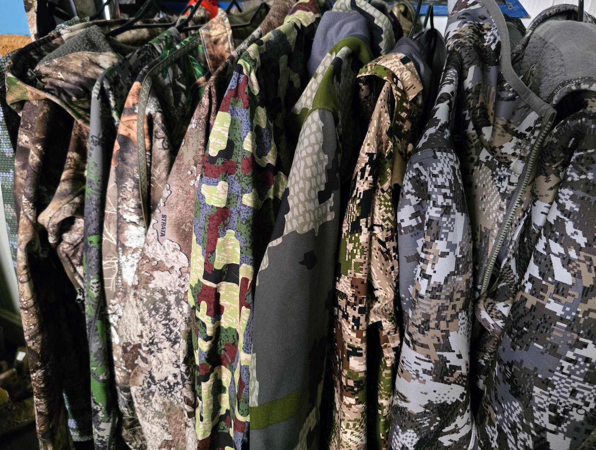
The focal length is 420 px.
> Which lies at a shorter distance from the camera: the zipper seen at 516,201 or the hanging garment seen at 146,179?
The zipper.
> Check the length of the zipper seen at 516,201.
24cm.
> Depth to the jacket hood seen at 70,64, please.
68cm.
